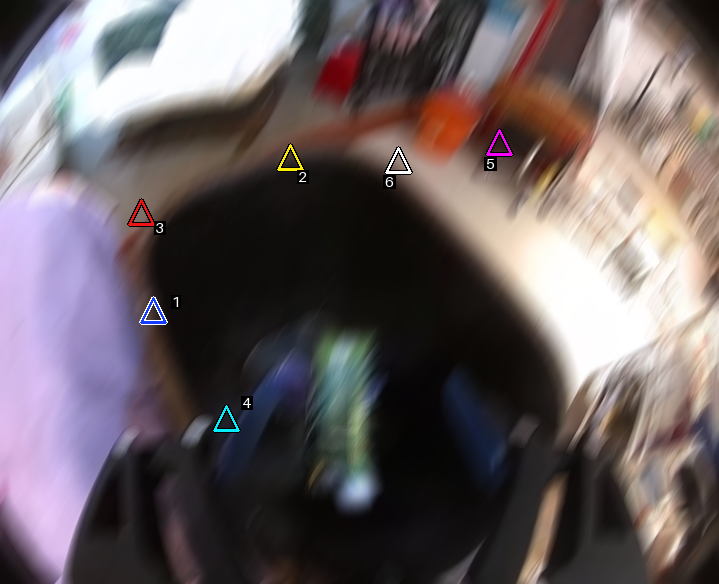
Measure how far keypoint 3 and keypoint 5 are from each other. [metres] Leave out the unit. 1.845
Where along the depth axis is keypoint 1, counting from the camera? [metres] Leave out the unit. 0.115
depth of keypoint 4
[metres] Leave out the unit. 0.076
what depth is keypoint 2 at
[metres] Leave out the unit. 0.189
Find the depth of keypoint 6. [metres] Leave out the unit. 1.166
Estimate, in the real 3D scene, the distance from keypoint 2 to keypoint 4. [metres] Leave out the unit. 0.188
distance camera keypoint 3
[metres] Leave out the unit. 0.642
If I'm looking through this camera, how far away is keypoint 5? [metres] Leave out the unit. 1.335
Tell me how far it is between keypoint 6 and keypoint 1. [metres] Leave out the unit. 1.279
